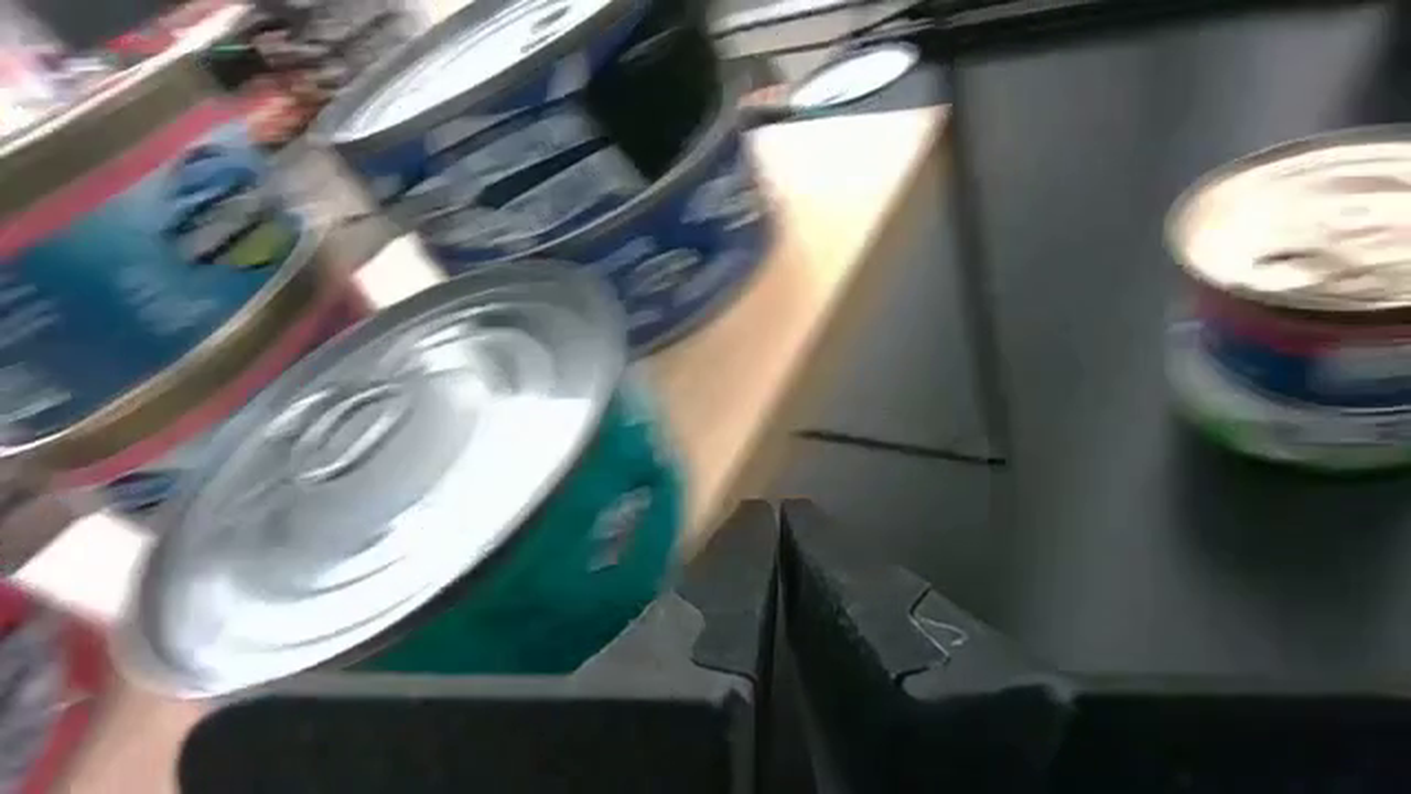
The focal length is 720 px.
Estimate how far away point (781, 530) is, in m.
0.094
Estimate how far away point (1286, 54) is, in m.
0.392
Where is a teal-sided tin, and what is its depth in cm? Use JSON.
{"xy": [424, 519], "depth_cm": 10.0}
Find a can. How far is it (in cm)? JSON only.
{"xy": [1286, 228], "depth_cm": 21.4}
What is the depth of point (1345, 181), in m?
0.216
